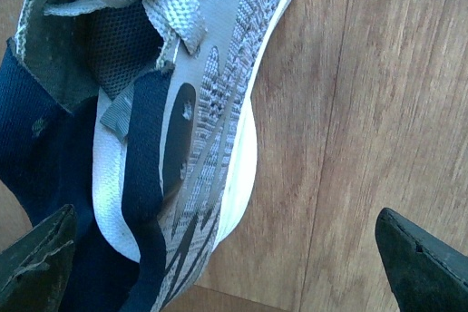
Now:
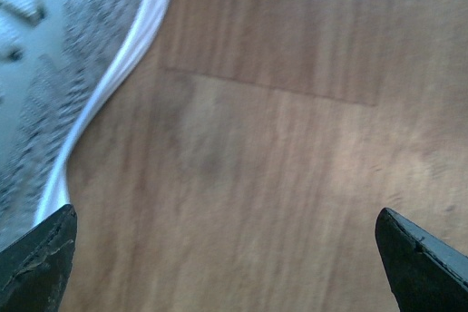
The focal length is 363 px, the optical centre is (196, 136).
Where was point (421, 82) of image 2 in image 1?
out of view
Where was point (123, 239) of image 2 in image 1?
[312, 153]
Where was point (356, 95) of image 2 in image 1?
out of view
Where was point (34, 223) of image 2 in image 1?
[237, 133]
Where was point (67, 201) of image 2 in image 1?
[252, 114]
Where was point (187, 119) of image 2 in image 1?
[393, 7]
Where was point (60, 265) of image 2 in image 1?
on the gripper
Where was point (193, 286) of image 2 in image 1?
[394, 202]
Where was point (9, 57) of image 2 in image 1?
out of view
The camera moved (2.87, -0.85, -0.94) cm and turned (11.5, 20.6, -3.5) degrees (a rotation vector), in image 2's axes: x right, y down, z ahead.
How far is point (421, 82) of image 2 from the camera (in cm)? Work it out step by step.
Same point in image 1: out of view, so can't triangulate
Depth ≈ 17.2 cm
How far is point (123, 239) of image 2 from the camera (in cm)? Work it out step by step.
Same point in image 1: (312, 153)
Lens distortion: small
Without the rotation = (312, 153) rotated by (-11.5, -20.6, 3.5) degrees = (175, 229)
Disparity in x = 175 - 123 = 52 px
Pixels from centre = 175 - 196 = -21 px
Depth = (focal length * move right - pixels from centre * move ahead) / disparity = (363 * 2.87 - (-21) * (-0.94)) / 52 = (1041.81 - 19.74) / 52 = 1022.07 / 52 = 19.7 cm
